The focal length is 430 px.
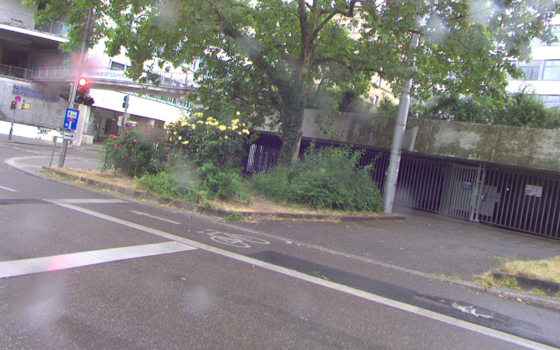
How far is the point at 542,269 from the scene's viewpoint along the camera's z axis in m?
7.64

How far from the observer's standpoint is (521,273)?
6.67 metres

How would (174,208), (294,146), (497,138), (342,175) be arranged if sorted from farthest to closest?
(497,138)
(294,146)
(342,175)
(174,208)

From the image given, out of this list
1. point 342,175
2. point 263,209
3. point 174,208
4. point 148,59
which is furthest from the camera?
point 148,59

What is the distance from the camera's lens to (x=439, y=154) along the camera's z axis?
18674 mm

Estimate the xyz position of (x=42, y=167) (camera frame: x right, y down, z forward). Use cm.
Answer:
(-872, -29, 1589)

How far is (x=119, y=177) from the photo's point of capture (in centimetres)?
1385

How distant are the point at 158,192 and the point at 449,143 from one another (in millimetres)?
12975

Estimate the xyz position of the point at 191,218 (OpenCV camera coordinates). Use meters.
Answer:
(-1.89, 0.89, 9.19)

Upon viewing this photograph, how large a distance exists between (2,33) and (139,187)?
36055 mm

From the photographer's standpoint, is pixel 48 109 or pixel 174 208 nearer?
pixel 174 208

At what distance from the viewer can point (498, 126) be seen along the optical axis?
57.0ft

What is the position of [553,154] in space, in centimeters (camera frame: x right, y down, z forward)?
(1035, -75, 1592)

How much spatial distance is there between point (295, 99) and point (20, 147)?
19.4 metres

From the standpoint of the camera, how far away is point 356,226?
11621mm

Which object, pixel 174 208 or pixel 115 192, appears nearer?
pixel 174 208

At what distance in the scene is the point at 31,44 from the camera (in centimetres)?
4027

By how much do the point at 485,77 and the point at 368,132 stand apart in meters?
10.8

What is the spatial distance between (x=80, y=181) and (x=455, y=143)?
14628 mm

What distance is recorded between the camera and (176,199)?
10595 millimetres

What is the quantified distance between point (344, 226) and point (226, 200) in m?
3.21

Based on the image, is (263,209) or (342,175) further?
(342,175)

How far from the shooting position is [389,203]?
48.4 ft
